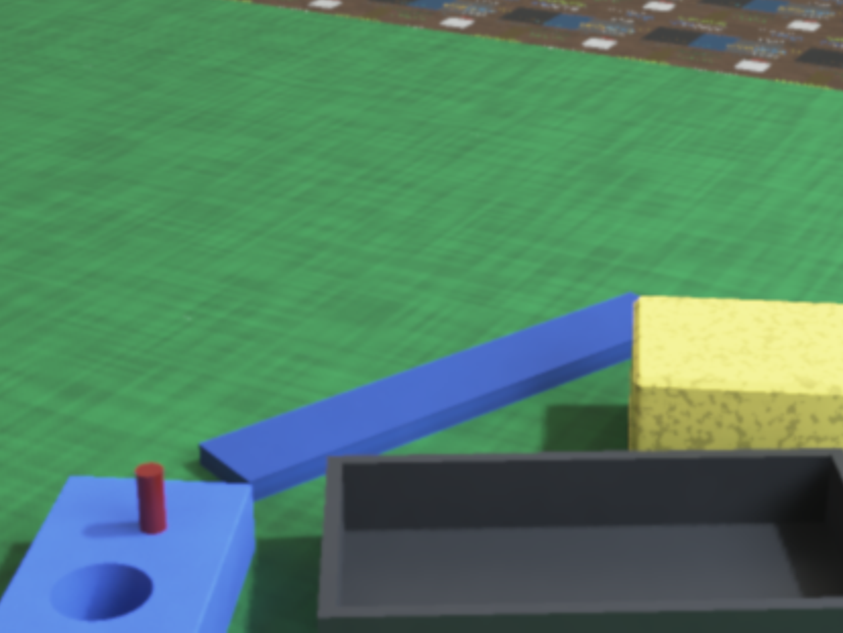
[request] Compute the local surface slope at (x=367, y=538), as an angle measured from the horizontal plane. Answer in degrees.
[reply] 3°
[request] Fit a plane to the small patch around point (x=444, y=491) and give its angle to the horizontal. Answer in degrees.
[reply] 90°
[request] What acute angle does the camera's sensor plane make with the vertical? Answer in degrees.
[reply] 25°
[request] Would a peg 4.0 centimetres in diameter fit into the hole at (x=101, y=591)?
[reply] no
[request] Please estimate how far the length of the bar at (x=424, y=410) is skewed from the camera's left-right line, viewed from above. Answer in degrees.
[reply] 38°
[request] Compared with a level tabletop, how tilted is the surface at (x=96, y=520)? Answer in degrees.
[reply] 0°
